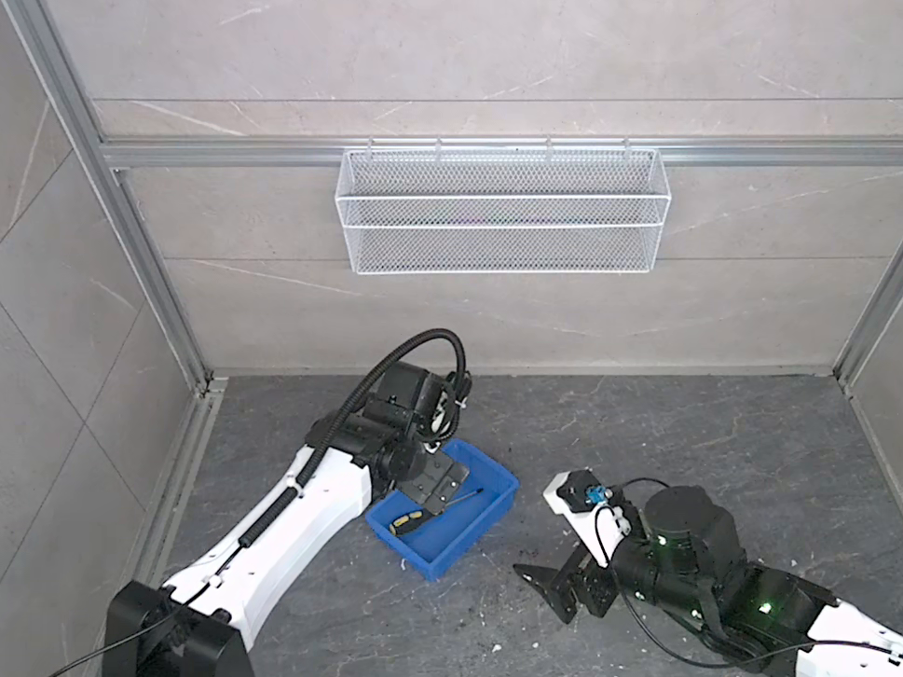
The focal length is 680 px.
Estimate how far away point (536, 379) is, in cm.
122.7
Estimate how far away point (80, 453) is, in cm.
91.7
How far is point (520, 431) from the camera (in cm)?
114.8
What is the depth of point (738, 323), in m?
1.20
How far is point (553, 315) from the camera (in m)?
1.19
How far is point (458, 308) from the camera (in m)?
1.17
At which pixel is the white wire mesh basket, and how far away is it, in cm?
(394, 222), 95.9 cm
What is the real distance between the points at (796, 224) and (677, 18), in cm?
37.8
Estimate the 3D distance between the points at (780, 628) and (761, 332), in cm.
79.5
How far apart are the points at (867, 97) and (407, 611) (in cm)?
92.9
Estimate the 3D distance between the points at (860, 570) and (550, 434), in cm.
50.6
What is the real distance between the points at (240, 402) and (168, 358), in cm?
14.7
